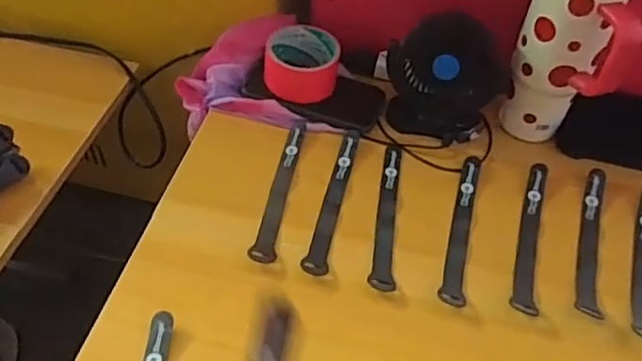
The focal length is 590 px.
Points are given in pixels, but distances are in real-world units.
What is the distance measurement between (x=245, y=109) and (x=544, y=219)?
35.6 centimetres

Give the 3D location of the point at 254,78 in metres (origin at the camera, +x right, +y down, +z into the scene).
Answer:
(-0.083, -0.127, 0.740)

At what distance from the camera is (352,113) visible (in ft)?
2.29

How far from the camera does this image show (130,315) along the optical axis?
0.53 meters

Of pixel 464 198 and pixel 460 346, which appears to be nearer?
pixel 460 346

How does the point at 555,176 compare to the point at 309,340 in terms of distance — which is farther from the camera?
the point at 555,176

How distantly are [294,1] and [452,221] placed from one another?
34.8 cm

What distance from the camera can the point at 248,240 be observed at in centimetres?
58.8

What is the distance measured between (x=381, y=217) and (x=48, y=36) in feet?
2.22

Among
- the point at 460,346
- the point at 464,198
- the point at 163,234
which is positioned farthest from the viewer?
the point at 464,198

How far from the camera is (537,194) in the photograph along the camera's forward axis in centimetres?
64.1

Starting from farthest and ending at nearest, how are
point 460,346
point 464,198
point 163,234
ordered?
point 464,198
point 163,234
point 460,346

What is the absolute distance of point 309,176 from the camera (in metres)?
0.65

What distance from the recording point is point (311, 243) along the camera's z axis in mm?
590

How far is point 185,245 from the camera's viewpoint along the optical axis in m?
0.57

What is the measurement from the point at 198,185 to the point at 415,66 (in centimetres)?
27.4

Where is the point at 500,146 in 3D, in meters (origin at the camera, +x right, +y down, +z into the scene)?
(0.209, -0.040, 0.692)

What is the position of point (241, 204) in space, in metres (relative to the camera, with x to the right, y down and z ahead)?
(-0.083, 0.025, 0.620)

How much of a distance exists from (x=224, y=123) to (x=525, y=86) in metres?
0.34

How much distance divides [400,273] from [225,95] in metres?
0.31

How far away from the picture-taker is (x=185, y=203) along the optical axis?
0.61m

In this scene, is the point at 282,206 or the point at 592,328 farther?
the point at 282,206

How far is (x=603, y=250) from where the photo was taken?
1.980ft
